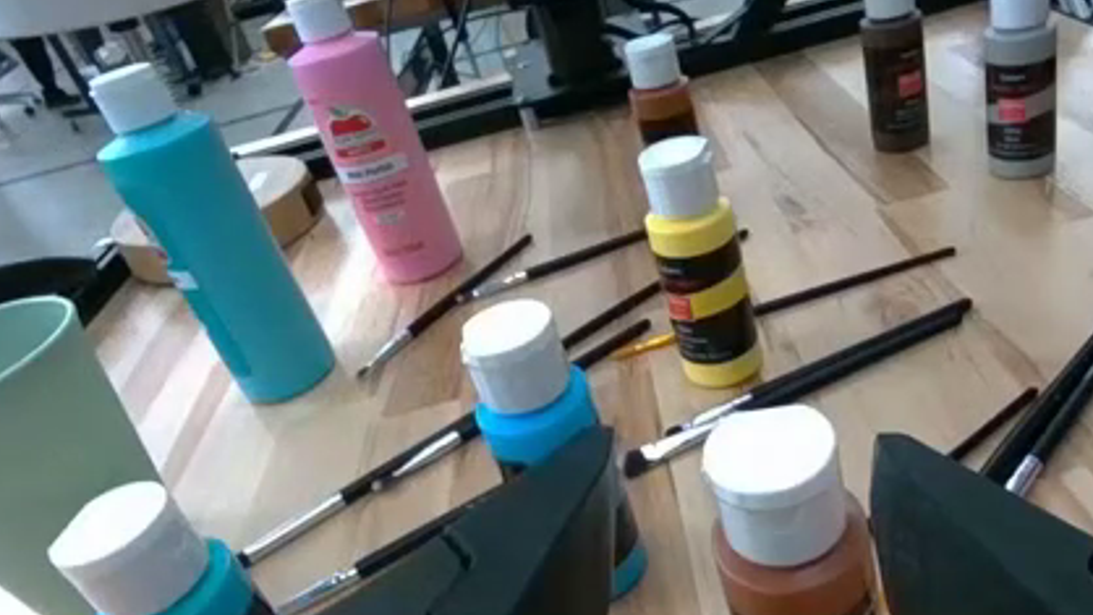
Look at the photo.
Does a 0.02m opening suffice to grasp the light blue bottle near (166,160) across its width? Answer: no
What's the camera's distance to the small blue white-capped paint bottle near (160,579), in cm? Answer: 20.7
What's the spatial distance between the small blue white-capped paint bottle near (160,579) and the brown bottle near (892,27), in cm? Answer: 42.6
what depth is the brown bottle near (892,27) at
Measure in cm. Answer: 46.6
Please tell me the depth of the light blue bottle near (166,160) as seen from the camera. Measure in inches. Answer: 14.3
